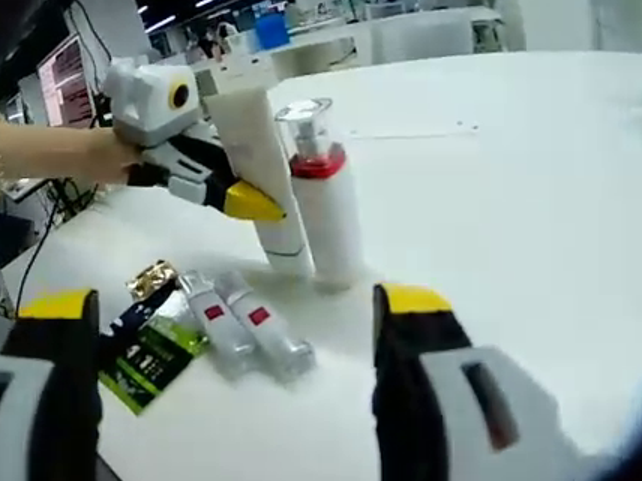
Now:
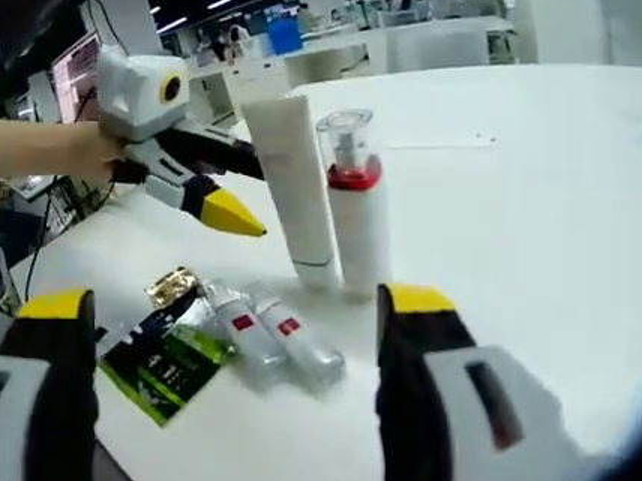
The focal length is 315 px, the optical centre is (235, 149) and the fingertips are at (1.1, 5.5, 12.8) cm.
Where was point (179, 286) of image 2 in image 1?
[157, 279]
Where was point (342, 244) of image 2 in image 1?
[311, 234]
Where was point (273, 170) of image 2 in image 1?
[238, 161]
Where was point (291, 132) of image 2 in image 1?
[252, 123]
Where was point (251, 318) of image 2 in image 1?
[222, 308]
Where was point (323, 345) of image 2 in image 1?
[292, 334]
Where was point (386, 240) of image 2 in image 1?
[355, 229]
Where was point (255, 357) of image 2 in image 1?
[226, 345]
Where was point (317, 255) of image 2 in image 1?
[288, 245]
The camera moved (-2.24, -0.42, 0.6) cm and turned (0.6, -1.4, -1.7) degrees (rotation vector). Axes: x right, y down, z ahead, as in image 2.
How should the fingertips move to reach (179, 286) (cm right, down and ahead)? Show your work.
Match in image 1: (157, 279)
Lens distortion: too large to triangulate
Estimated depth ≈ 33.0 cm
Right of the camera ≈ -6.4 cm
Down from the camera ≈ 15.6 cm
From the fingertips = (right, down, depth) - fingertips = (-6.4, 15.6, 33.0) - (1.1, 5.5, 12.8) = (-7.5, 10.1, 20.2) cm
Would the fingertips close on that exact spot? no
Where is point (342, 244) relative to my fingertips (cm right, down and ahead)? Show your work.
Match in image 1: (311, 234)
Lens distortion: too large to triangulate
Estimated depth ≈ 23.6 cm
Right of the camera ≈ 8.7 cm
Down from the camera ≈ 7.7 cm
From the fingertips = (right, down, depth) - fingertips = (8.7, 7.7, 23.6) - (1.1, 5.5, 12.8) = (7.6, 2.2, 10.8) cm
Would the fingertips close on that exact spot? no
